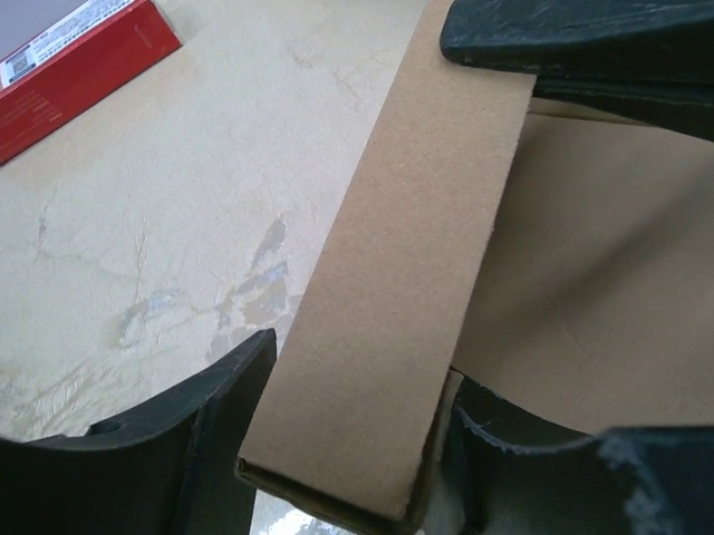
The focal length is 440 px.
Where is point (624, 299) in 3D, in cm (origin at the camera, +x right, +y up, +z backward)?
(11.5, -1.2, -19.0)

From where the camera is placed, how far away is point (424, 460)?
0.266ft

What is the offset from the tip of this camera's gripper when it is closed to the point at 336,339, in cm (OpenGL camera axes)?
(0.3, 1.2, 6.7)

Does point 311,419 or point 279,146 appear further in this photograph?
point 279,146

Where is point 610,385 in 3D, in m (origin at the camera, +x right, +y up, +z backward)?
(0.102, -0.047, -0.178)

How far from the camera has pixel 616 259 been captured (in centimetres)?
19.8

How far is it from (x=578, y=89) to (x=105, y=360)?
0.269m

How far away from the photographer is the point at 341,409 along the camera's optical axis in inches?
3.04

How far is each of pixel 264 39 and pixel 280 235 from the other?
17.5 cm

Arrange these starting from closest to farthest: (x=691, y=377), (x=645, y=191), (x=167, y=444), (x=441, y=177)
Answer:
(x=167, y=444)
(x=441, y=177)
(x=691, y=377)
(x=645, y=191)

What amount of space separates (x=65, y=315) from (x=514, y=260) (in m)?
0.271

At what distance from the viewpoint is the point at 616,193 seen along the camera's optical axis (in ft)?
0.689

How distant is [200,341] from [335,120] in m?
0.157

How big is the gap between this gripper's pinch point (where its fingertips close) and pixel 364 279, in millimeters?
69

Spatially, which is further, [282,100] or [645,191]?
[282,100]

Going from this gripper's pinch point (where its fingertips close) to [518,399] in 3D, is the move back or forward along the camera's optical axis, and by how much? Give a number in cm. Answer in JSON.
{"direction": "forward", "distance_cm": 3.7}

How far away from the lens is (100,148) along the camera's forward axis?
32.8 cm

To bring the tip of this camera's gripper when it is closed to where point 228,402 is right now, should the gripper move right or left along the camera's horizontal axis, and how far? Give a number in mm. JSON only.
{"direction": "left", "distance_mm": 21}

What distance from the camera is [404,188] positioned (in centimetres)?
8.7

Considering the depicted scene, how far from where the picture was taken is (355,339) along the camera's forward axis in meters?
0.081

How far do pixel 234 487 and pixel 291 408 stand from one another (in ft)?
0.112

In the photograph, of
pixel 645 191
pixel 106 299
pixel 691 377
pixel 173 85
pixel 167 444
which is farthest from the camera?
pixel 173 85

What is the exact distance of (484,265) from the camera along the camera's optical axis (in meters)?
0.213

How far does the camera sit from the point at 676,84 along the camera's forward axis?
0.254ft

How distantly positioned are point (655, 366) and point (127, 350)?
0.267 metres

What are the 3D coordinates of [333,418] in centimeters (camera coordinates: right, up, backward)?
(-0.6, -2.6, -7.7)

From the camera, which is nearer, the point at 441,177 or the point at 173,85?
the point at 441,177
